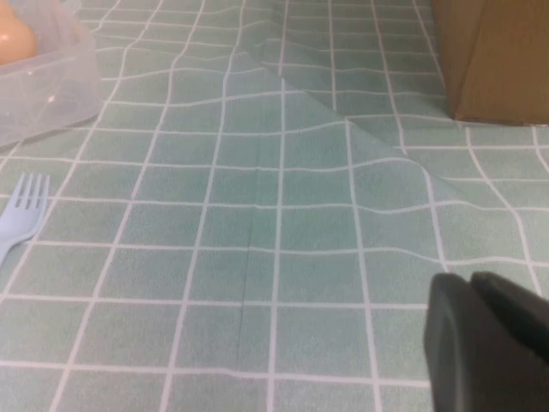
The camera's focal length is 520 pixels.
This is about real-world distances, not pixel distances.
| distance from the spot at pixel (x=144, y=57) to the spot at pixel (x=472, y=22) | 27.8 centimeters |
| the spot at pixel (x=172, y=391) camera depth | 23.3 centimeters |
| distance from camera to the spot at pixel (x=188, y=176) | 34.8 centimeters |
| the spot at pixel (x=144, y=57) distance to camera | 47.5 centimeters |
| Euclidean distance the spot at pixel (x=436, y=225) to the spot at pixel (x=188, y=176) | 16.2 centimeters |
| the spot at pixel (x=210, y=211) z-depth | 32.2 centimeters |
